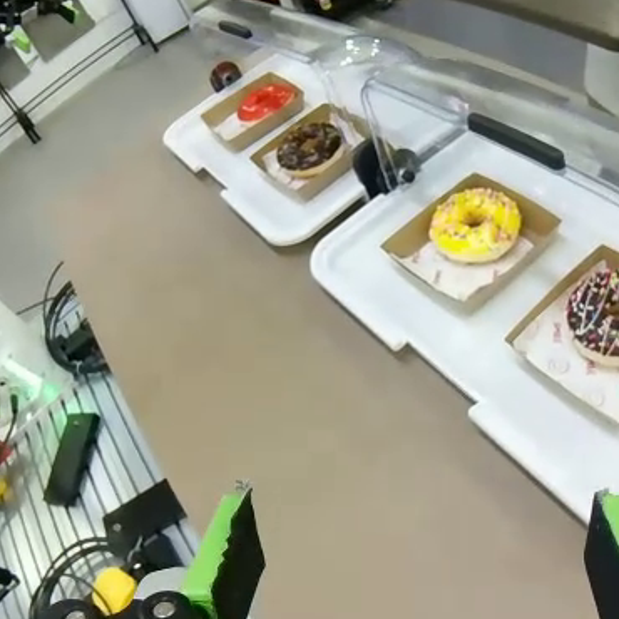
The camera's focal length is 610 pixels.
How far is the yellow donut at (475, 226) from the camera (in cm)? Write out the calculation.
True span ≈ 9.3 cm
Opposite edges: (430, 225), (521, 225)
Span in the image = 521 − 430 = 91 px
Depth = focal length × true span ÷ span in the image = 610 × 9.3 ÷ 91 = 62.3 cm
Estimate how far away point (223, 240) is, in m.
0.767
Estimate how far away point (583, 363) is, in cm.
51.3
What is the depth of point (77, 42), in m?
3.432
